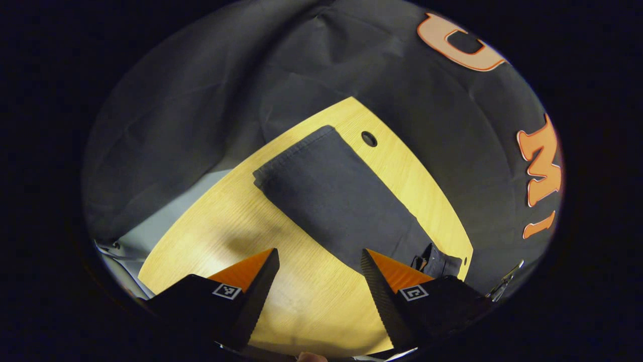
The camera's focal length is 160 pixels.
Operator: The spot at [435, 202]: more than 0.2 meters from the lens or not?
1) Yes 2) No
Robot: 1
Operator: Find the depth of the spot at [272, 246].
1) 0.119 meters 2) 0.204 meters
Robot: 2
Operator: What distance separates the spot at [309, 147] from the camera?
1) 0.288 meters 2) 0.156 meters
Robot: 1
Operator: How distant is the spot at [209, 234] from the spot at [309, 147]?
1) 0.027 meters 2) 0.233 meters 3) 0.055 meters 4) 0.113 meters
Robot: 2
